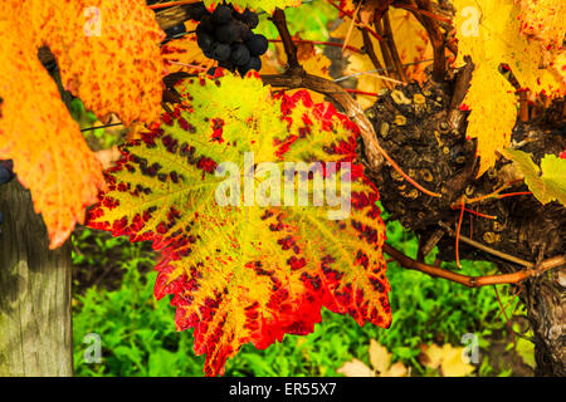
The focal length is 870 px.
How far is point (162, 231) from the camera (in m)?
0.49
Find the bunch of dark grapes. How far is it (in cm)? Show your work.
Location: (230, 38)
Opposite edges: (194, 13), (260, 63)
Span in the image = sqrt((260 - 194)^2 + (63 - 13)^2) = 83 px
Physical span ≈ 4.9 cm
Depth = focal length * physical span / span in the image = 870 * 4.9 / 83 = 51.4 cm
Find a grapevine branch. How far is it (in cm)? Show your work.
Location: (332, 92)
Opposite edges: (272, 19), (430, 195)
Span in the image = sqrt((430 - 272)^2 + (195 - 19)^2) = 237 px
Physical span ≈ 14.8 cm
Depth = focal length * physical span / span in the image = 870 * 14.8 / 237 = 54.3 cm
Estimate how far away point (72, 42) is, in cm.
42.2
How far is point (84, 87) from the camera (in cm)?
42.3
